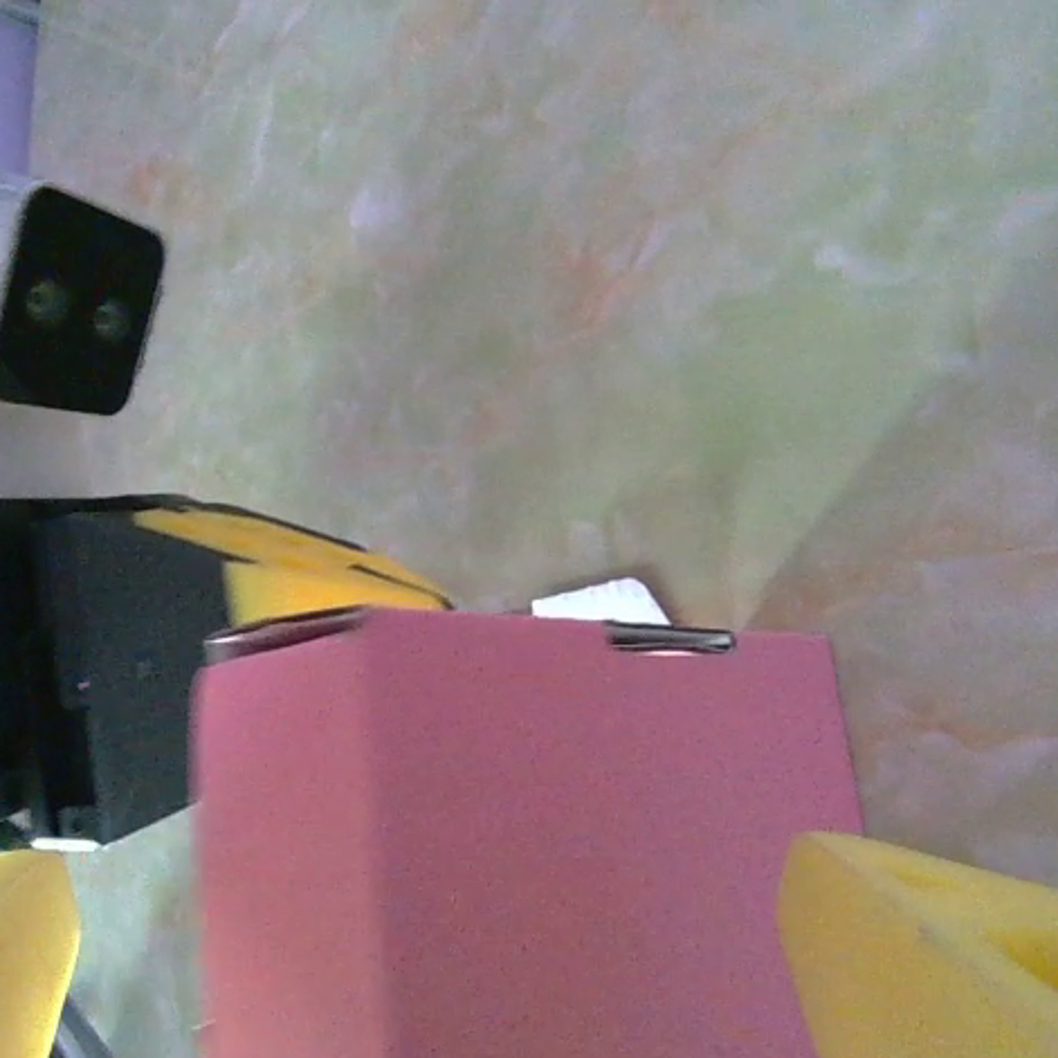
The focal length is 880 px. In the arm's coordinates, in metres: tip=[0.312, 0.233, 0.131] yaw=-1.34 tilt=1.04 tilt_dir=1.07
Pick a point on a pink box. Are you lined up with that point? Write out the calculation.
Pink box: at (497, 836)
Going straight down, the gripper lands at: (426, 883)
Offset right in the image ≈ 0.000 m
Offset up in the image ≈ 0.003 m
Image right, in the arm's axes = (cos(yaw), sin(yaw)) = (cos(-1.34), sin(-1.34)) = (0.229, -0.973)
Image up, in the arm's axes = (-sin(yaw), cos(yaw)) = (0.973, 0.229)
Move = offset right × image right + offset up × image up = 0.000 × (0.229, -0.973) + 0.003 × (0.973, 0.229) = (0.003, 0.001) m
Goal = tip + move = (0.312, 0.233) + (0.003, 0.001) = (0.315, 0.234) m
Length of the move = √(0.003² + 0.001²) = 0.003 m
Lined up (within 0.02 m)? 0.003 < 0.02, so yes
